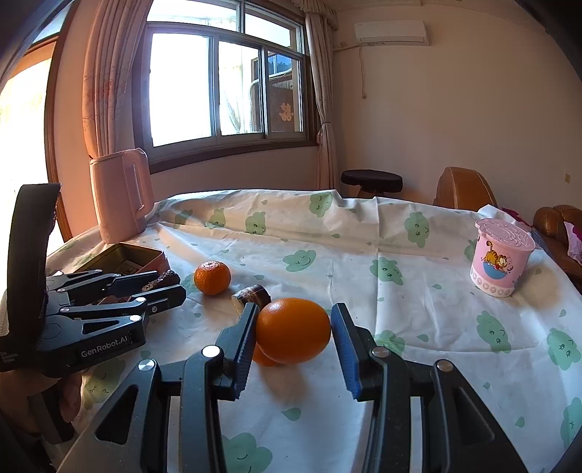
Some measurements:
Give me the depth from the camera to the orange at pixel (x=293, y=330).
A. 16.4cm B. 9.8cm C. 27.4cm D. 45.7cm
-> B
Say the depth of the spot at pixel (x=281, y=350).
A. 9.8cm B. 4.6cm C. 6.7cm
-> A
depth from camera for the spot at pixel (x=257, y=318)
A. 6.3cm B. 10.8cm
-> B
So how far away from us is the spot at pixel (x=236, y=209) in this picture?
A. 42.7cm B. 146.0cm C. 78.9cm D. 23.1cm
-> A
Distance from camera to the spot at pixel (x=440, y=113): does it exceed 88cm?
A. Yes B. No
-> A
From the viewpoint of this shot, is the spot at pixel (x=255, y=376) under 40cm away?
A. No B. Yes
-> B
